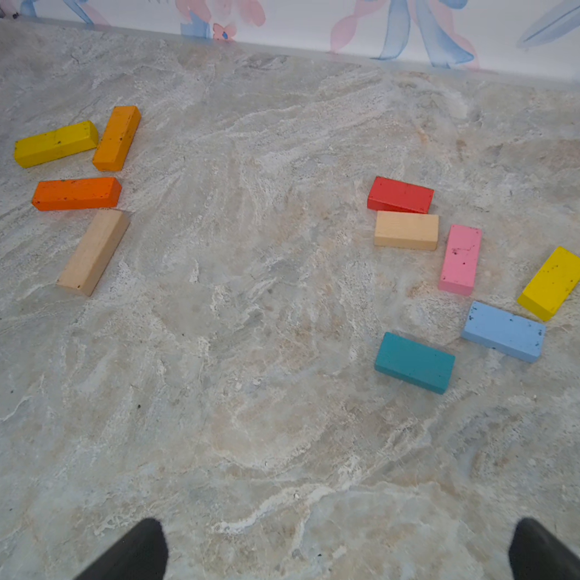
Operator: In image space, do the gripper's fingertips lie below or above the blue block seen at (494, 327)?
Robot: The gripper's fingertips appear below the blue block seen at (494, 327) in the picture.
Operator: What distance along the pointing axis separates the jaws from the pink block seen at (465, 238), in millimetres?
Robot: The pink block seen at (465, 238): 282 millimetres.
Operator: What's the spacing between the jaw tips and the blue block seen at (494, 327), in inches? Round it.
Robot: Approximately 10 inches.
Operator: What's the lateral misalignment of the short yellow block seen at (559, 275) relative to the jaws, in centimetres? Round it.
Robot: 19 centimetres to the right, more or less.
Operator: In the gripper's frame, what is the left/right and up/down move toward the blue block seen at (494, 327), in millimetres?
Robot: Move the gripper 125 millimetres to the right and 49 millimetres down.
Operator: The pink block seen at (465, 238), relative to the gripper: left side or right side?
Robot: Hmm, right.
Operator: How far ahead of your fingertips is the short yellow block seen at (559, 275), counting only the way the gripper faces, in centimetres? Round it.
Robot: It's 25 centimetres.
